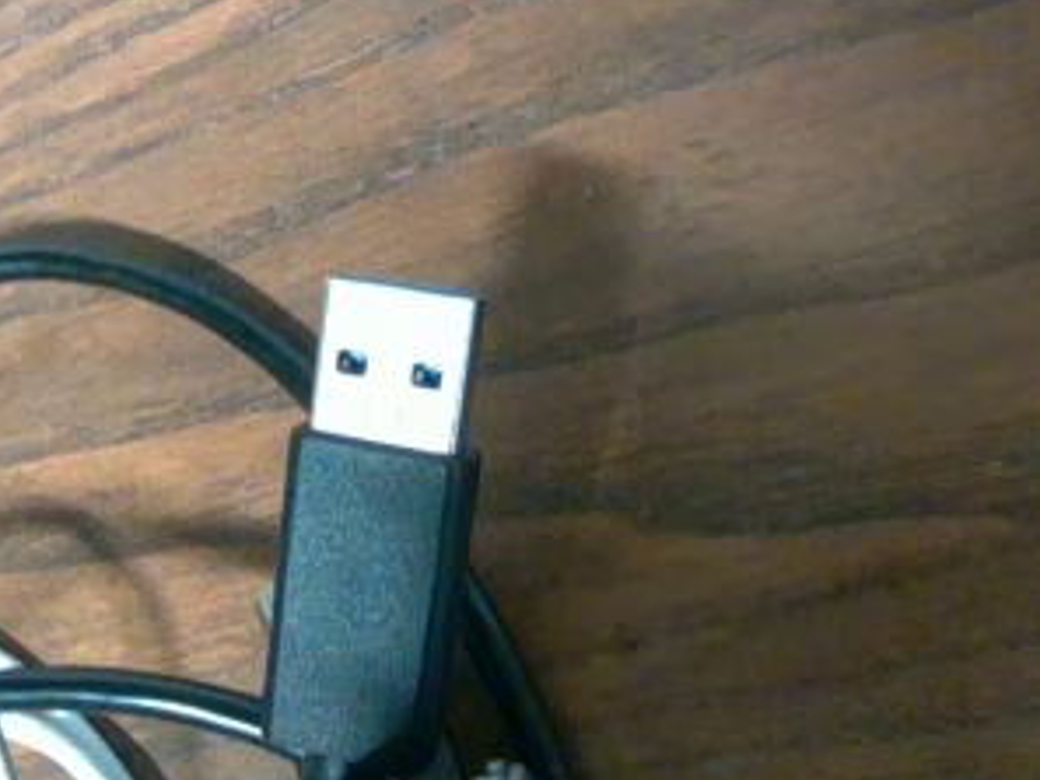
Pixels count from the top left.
Tell me the width of the USB plug near [379, 512] in the real world. Measure in mm.
Answer:
~15 mm.
